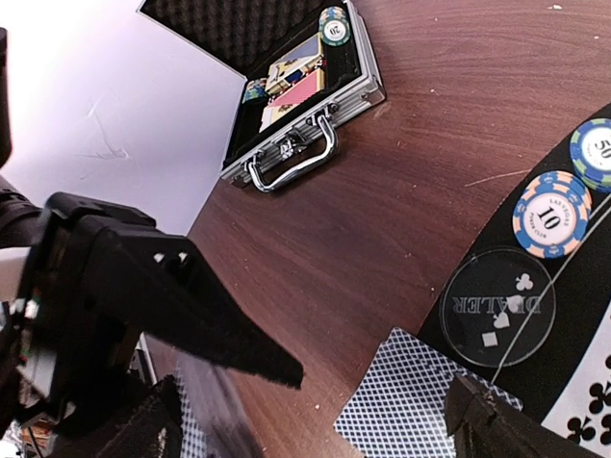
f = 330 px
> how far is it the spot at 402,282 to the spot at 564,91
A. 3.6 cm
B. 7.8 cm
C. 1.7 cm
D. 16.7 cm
D. 16.7 cm
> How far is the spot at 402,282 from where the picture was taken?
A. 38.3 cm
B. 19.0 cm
B. 19.0 cm
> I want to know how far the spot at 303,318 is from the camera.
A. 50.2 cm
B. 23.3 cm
B. 23.3 cm
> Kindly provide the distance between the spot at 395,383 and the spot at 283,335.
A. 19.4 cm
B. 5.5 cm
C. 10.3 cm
C. 10.3 cm
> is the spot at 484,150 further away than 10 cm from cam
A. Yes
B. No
A. Yes
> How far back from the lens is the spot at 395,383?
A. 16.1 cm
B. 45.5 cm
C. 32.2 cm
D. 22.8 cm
A. 16.1 cm
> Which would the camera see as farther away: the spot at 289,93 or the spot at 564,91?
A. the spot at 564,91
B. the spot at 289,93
B. the spot at 289,93
